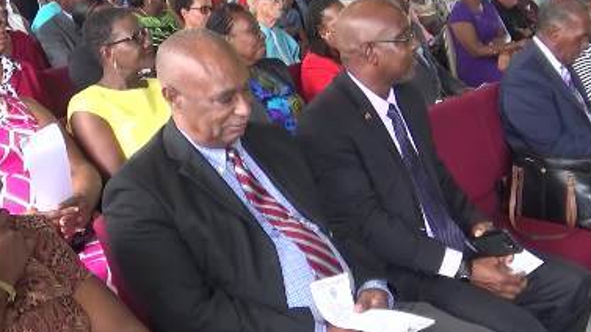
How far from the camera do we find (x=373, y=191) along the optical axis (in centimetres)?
213

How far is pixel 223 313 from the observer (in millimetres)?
1566

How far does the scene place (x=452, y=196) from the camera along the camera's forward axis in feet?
7.74

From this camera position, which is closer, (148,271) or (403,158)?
(148,271)

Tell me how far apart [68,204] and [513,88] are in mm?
1631

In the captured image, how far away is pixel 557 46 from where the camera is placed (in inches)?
108

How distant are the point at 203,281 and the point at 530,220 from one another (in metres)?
1.49

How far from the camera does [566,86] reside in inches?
107

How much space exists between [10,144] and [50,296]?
1.09 metres

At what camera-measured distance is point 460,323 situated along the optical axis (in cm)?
179

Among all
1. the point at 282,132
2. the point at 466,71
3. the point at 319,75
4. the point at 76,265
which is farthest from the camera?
the point at 466,71

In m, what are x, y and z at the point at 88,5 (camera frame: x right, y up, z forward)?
(-1.40, 1.09, 5.22)

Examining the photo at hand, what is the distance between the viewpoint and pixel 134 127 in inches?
97.9

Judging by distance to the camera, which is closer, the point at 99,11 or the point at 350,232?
the point at 350,232

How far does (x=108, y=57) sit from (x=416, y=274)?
131cm

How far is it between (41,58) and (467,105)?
105 inches

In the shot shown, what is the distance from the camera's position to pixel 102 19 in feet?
8.81

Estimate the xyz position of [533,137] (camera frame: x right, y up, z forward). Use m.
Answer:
(0.88, 0.11, 2.70)

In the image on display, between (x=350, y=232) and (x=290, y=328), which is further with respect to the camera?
(x=350, y=232)

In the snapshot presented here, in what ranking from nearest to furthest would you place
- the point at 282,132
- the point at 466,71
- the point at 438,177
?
the point at 282,132 → the point at 438,177 → the point at 466,71

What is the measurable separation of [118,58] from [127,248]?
1230 mm

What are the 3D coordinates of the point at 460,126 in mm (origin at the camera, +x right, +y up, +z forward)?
(593, 144, 2650)

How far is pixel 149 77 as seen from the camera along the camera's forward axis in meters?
2.71
